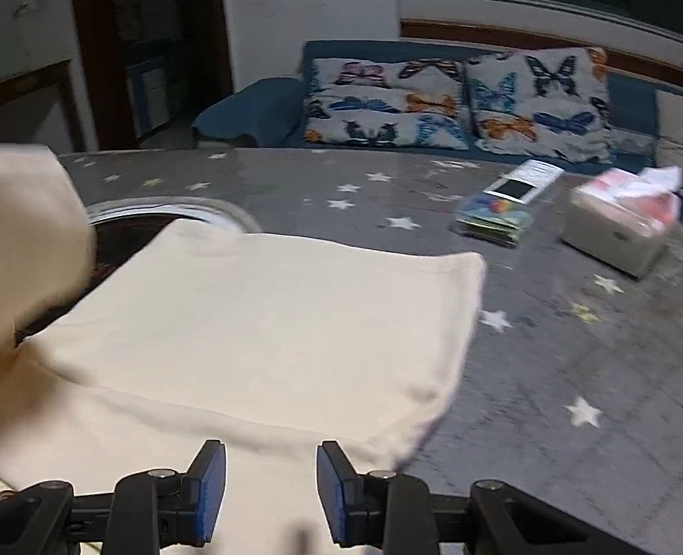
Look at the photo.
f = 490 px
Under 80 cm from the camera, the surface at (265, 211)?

yes

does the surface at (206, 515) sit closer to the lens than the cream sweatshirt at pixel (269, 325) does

yes

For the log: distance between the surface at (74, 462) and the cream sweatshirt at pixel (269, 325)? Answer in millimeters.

153

